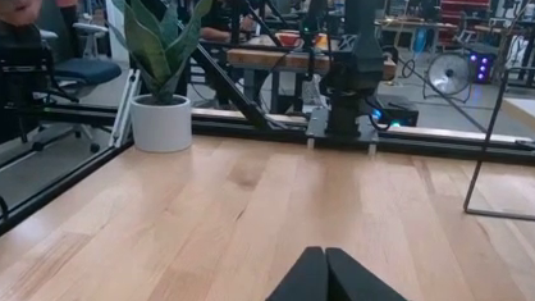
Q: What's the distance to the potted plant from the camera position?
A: Relative to the camera, the potted plant sits at a depth of 614 millimeters.
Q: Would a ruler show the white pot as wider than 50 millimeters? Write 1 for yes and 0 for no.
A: 1
